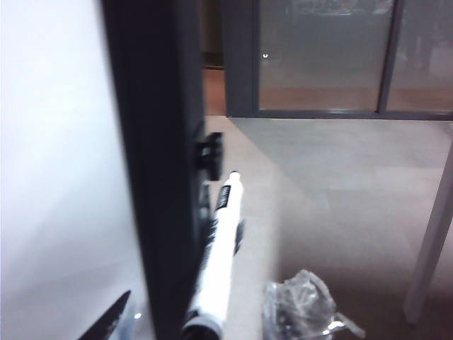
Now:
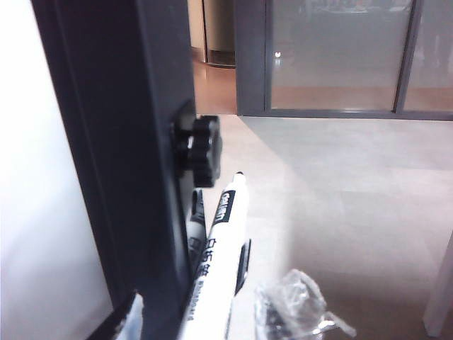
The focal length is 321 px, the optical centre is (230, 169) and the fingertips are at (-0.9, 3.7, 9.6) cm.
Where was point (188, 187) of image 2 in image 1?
[201, 181]
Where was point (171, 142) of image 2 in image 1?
[193, 151]
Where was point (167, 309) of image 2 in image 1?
[187, 264]
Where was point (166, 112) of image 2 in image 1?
[191, 133]
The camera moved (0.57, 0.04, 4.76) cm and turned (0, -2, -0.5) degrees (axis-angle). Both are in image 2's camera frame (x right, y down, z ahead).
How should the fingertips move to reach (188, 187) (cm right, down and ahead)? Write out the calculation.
Match in image 1: (201, 181)
Lens distortion: small
With the camera's turn undone = (201, 181) rotated by (0, 2, 0.5) degrees = (212, 181)
Parallax in x = 212 − 188 = 24 px
Pixels from centre = 212 − 230 = -18 px
Depth = (focal length × move right − pixels from centre × move ahead) ÷ parallax = (321 × 0.57 − (-18) × 4.76) ÷ 24 = (182.97 − (-85.68)) ÷ 24 = 268.65 ÷ 24 = 11.2 cm
Right of the camera = (x − centre x) × depth ÷ focal length = (188 − 230) × 11.2 ÷ 321 = -1.5 cm
Down from the camera = (y − centre y) × depth ÷ focal length = (187 − 169) × 11.2 ÷ 321 = 0.6 cm
From the fingertips = (right, down, depth) − fingertips = (-1.5, 0.6, 11.2) − (-0.9, 3.7, 9.6) = (-0.6, -3.1, 1.6) cm
Between the fingers? no
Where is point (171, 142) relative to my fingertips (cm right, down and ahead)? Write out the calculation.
Match in image 1: (193, 151)
Lens distortion: small
With the camera's turn undone = (193, 151) rotated by (0, 2, 0.5) degrees = (204, 151)
Parallax in x = 204 − 171 = 33 px
Pixels from centre = 204 − 230 = -26 px
Depth = (focal length × move right − pixels from centre × move ahead) ÷ parallax = (321 × 0.57 − (-26) × 4.76) ÷ 33 = (182.97 − (-123.76)) ÷ 33 = 306.73 ÷ 33 = 9.3 cm
Right of the camera = (x − centre x) × depth ÷ focal length = (171 − 230) × 9.3 ÷ 321 = -1.7 cm
Down from the camera = (y − centre y) × depth ÷ focal length = (142 − 169) × 9.3 ÷ 321 = -0.8 cm
From the fingertips = (right, down, depth) − fingertips = (-1.7, -0.8, 9.3) − (-0.9, 3.7, 9.6) = (-0.8, -4.5, -0.3) cm
Between the fingers? no
